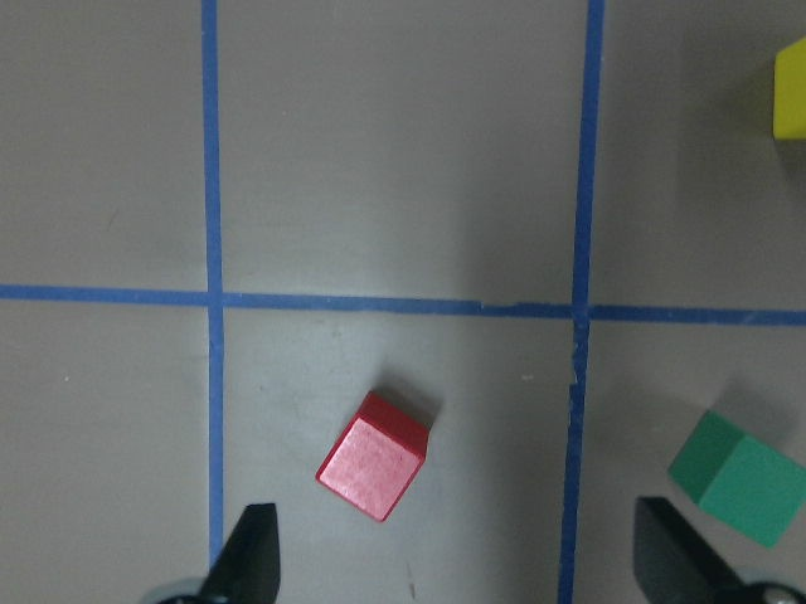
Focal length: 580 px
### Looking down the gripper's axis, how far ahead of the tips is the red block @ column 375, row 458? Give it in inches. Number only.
6.8

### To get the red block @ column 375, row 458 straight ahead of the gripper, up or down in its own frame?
down

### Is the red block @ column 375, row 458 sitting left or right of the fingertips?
left

